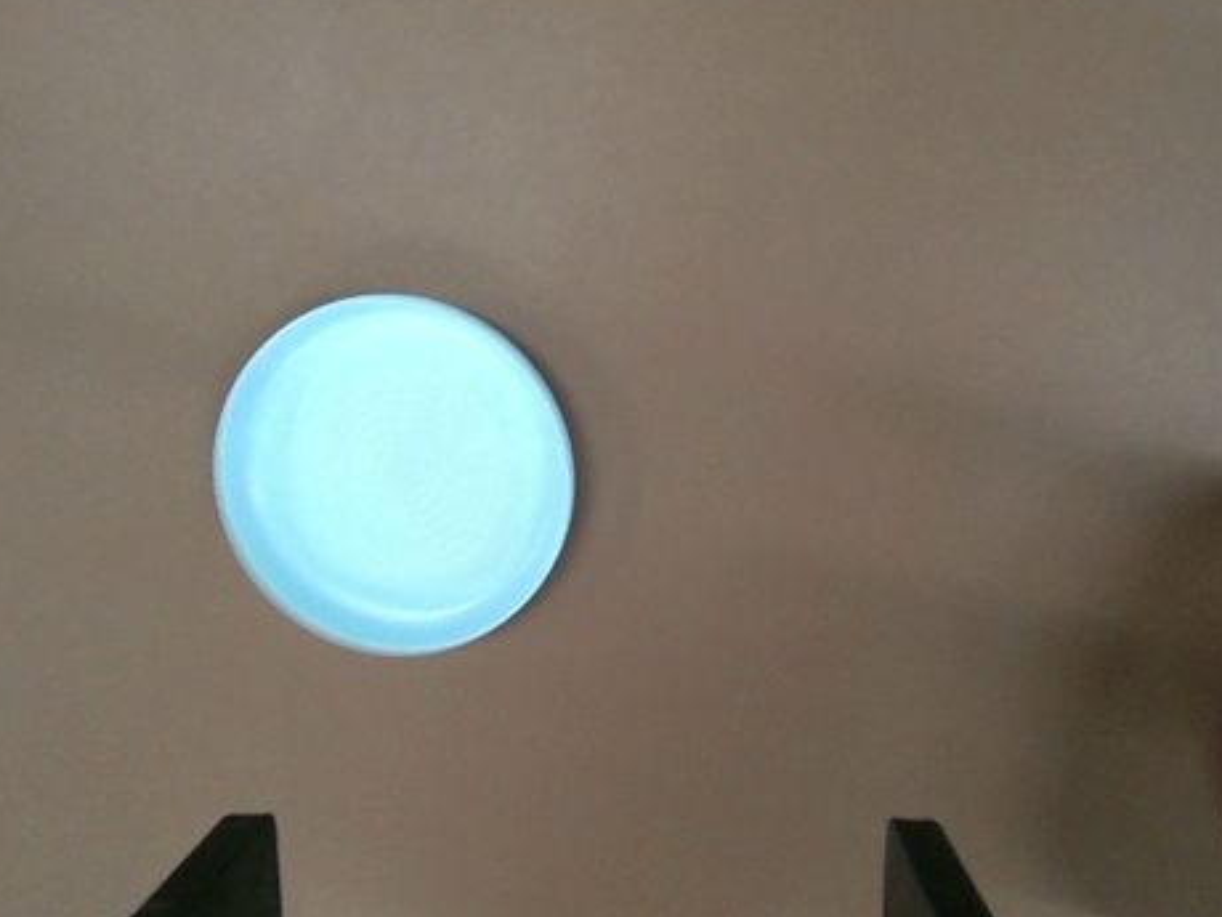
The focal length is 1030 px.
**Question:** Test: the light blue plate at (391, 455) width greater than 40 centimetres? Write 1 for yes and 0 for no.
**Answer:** 0

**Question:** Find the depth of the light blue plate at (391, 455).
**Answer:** Close to 53.6 centimetres.

